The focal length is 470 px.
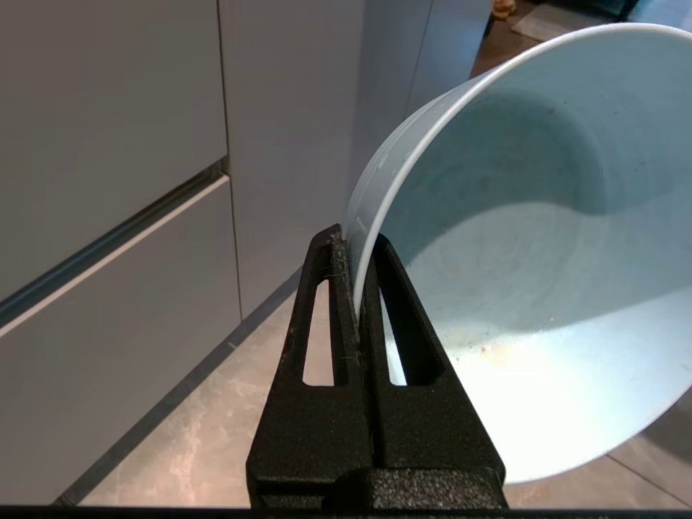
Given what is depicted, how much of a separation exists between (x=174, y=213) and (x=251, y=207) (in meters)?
0.142

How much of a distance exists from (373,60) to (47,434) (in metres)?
0.657

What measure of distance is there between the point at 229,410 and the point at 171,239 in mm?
389

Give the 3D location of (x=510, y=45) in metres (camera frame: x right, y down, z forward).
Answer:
(0.650, -0.859, 1.940)

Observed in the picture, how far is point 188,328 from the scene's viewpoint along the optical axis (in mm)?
639

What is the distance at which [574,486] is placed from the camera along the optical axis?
77.9 cm

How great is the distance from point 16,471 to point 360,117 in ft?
2.193

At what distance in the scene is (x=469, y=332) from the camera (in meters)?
0.210

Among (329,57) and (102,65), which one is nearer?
(102,65)

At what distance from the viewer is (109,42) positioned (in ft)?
1.116

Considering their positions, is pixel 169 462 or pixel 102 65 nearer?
pixel 102 65

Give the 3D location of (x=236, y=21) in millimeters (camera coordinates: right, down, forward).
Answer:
(-106, -226, 440)

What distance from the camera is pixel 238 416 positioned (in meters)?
0.778

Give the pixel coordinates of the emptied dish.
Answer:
(568,238)

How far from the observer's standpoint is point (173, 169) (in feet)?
1.517

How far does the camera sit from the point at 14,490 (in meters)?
0.482

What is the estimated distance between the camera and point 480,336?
21.1cm

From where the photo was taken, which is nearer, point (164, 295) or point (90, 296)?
point (90, 296)
